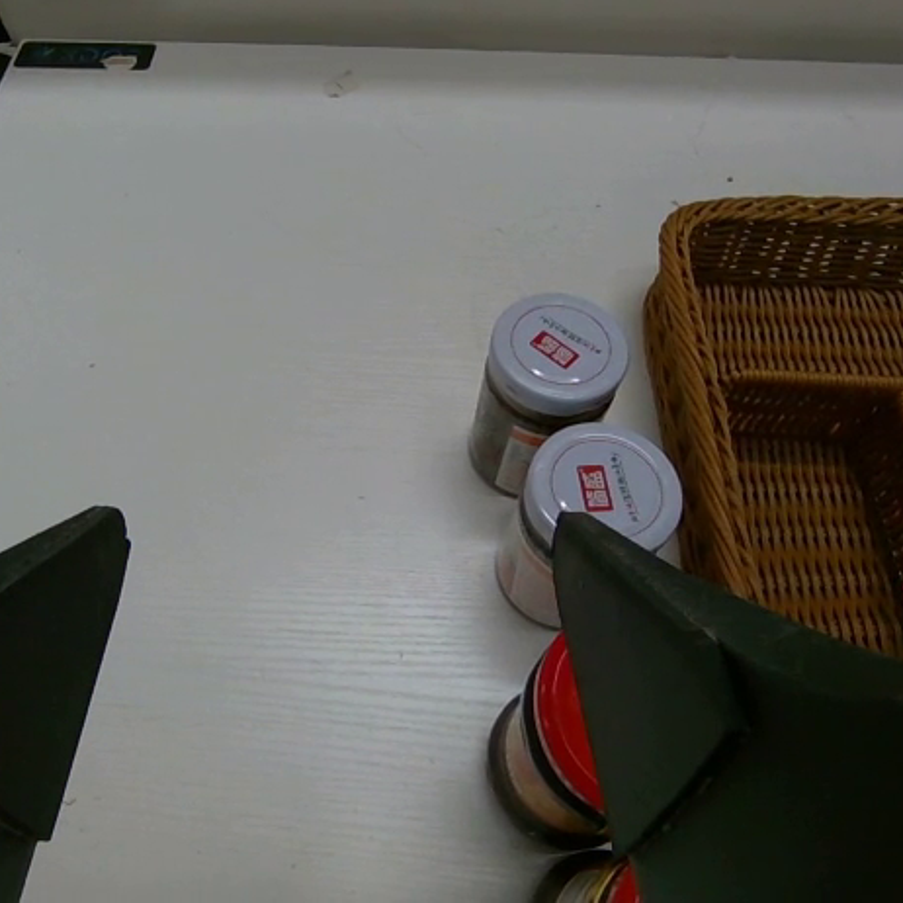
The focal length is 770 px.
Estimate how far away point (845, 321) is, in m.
0.456
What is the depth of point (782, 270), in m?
0.462
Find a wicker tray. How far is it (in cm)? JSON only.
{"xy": [839, 464], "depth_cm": 40.7}
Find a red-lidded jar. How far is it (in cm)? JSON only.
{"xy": [540, 757], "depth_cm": 23.4}
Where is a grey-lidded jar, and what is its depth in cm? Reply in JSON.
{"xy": [558, 360], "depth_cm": 33.6}
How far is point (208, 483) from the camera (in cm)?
41.5
